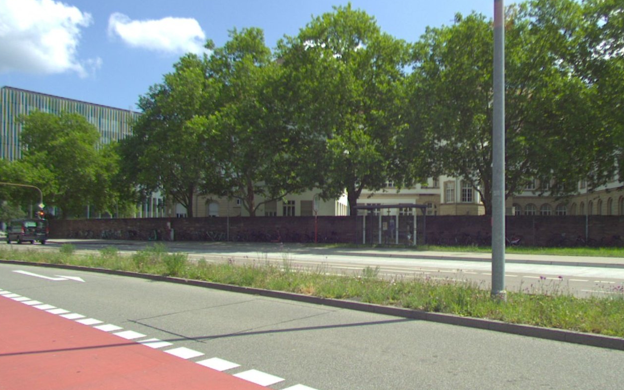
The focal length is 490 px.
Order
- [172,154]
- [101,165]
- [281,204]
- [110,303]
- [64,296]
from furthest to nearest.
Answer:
1. [101,165]
2. [281,204]
3. [172,154]
4. [64,296]
5. [110,303]

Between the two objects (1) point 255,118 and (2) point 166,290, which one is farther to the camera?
(1) point 255,118

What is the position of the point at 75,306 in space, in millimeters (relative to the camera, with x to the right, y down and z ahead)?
(-4309, 1999, 9529)

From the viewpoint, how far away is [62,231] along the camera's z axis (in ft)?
206

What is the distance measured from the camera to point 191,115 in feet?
129

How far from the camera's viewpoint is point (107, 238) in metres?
55.1

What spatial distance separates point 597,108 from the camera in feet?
98.9

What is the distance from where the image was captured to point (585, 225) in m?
32.5

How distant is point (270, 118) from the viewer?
1413 inches

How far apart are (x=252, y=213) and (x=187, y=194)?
7848mm

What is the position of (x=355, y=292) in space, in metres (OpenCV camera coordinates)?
(0.79, 1.71, 8.79)

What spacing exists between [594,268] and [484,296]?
40.7 feet

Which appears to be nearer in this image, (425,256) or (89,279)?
(89,279)

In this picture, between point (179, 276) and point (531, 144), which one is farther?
point (531, 144)

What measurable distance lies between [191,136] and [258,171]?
9.20 meters

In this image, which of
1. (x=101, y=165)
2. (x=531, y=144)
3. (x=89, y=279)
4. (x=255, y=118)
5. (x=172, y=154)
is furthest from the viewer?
(x=101, y=165)

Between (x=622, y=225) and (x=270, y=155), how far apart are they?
2497 centimetres

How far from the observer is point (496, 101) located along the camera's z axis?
7517 mm

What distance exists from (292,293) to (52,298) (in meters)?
4.87

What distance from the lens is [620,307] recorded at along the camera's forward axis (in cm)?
620

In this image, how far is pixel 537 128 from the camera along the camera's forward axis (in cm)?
3146

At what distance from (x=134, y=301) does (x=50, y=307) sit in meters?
1.38

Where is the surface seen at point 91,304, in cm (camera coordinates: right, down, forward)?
(-407, 199, 959)
